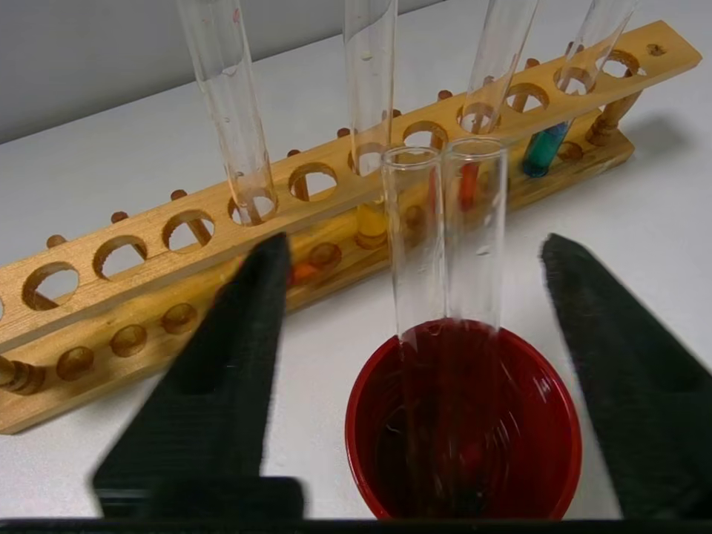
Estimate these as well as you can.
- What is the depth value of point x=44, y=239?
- Its depth is about 31.9 centimetres.
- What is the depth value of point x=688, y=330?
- Its depth is about 26.8 centimetres.
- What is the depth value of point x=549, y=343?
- Its depth is about 27.0 centimetres.
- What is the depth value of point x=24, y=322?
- Its depth is about 19.5 centimetres.
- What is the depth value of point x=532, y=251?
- Its depth is about 29.8 centimetres.
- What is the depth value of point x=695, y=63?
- Its depth is about 25.1 centimetres.
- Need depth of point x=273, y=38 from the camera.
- 38.8 centimetres, roughly.
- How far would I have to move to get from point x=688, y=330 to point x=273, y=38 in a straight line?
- It comes to 36.2 centimetres.
